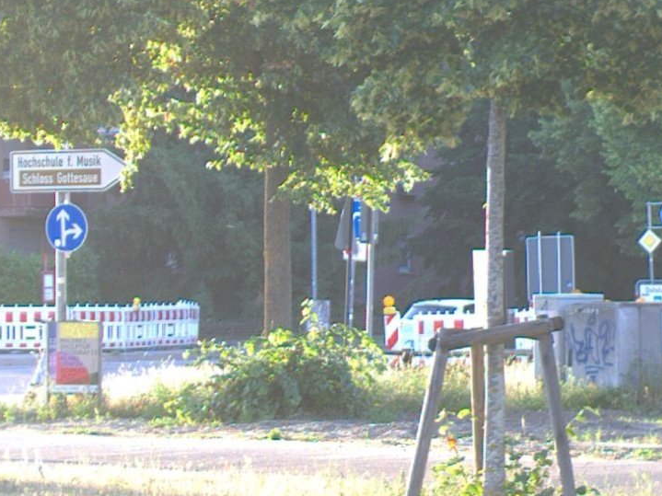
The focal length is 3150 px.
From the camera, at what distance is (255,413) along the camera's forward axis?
35.5 metres

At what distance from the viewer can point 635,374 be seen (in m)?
35.5

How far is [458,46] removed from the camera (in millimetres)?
15804

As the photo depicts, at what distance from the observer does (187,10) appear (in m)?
22.2

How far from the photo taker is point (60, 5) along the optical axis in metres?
23.3

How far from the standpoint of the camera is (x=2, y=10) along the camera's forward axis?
74.2 feet

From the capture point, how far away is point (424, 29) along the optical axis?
16.2 meters

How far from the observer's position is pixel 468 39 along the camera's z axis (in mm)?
15764

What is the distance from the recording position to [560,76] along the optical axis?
15539 millimetres
